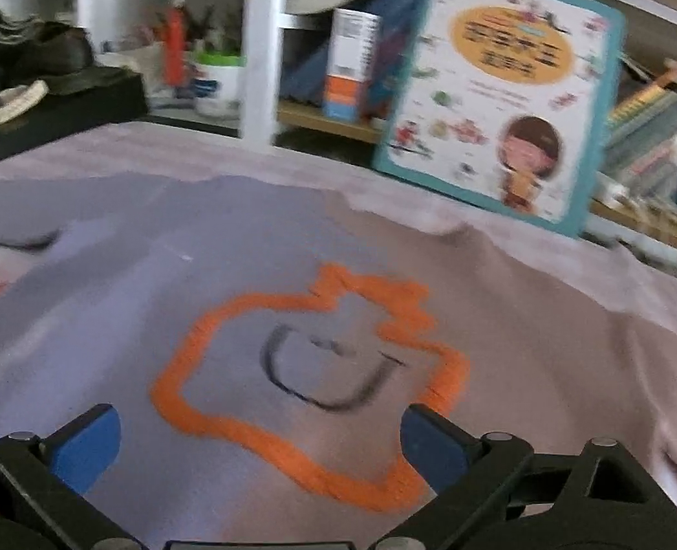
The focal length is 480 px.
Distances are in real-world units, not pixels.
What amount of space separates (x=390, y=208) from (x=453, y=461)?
1.267 ft

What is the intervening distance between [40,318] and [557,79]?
1.756 feet

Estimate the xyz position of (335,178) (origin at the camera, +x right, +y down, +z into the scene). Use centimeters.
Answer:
(-0.1, -10.4, 52.0)

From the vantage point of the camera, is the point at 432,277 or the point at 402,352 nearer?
the point at 402,352

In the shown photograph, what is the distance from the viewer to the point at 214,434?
0.19m

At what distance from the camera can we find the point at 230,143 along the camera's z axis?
0.59 metres

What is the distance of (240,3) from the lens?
0.75 metres

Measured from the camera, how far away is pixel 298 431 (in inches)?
7.84

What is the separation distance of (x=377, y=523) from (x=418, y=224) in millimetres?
316

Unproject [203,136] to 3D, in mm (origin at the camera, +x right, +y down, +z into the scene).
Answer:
(-175, -186, 605)

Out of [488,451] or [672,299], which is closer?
[488,451]

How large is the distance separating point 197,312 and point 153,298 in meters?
0.03

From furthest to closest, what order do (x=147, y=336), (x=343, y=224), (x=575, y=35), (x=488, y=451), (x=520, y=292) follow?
1. (x=575, y=35)
2. (x=343, y=224)
3. (x=520, y=292)
4. (x=147, y=336)
5. (x=488, y=451)

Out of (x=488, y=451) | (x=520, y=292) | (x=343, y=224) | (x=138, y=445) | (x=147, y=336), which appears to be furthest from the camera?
(x=343, y=224)

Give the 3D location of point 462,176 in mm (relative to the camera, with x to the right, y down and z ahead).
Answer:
(140, -108, 518)

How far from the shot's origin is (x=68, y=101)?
54.3 cm

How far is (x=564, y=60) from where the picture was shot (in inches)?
18.27

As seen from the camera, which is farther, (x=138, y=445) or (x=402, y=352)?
(x=402, y=352)

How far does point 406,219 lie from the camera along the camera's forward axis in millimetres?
449

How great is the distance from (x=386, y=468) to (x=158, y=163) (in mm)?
424

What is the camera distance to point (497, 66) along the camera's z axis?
0.49 m

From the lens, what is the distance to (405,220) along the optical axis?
1.459 ft

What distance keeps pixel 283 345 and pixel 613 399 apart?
197 millimetres
